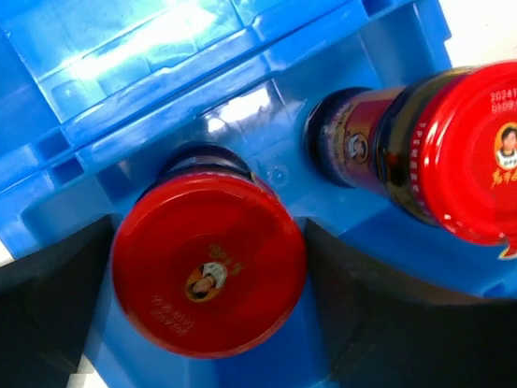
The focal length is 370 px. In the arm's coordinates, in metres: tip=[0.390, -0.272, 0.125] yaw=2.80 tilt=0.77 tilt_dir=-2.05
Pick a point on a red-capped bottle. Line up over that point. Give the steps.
Red-capped bottle: pixel (208, 278)
Spot straight below the gripper: (206, 224)
Error right in the image ≈ -0.003 m
Error up in the image ≈ -0.010 m
Image right, in the arm's axes = (cos(yaw), sin(yaw)) = (cos(2.80), sin(2.80)) = (-0.942, 0.335)
Image up, in the arm's axes = (-sin(yaw), cos(yaw)) = (-0.335, -0.942)
Move = error right × image right + error up × image up = -0.003 × (-0.942, 0.335) + (-0.010) × (-0.335, -0.942) = (0.006, 0.008) m
Goal = tip + move = (0.390, -0.272) + (0.006, 0.008) = (0.396, -0.264) m
Length of the move = √(0.006² + 0.008²) = 0.010 m
Lined up before moving (within 0.02 m)? 0.010 < 0.02, so yes
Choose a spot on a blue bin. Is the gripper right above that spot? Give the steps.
Blue bin: pixel (115, 39)
Spot straight below the gripper: (206, 224)
Error right in the image ≈ -0.049 m
Error up in the image ≈ 0.096 m
Image right, in the arm's axes = (cos(yaw), sin(yaw)) = (cos(2.80), sin(2.80)) = (-0.942, 0.335)
Image up, in the arm's axes = (-sin(yaw), cos(yaw)) = (-0.335, -0.942)
Move = error right × image right + error up × image up = -0.049 × (-0.942, 0.335) + 0.096 × (-0.335, -0.942) = (0.014, -0.107) m
Goal = tip + move = (0.390, -0.272) + (0.014, -0.107) = (0.404, -0.379) m
Length of the move = √(0.014² + (-0.107)²) = 0.108 m
Lined up (within 0.02 m)? 0.108 ≥ 0.02, so no
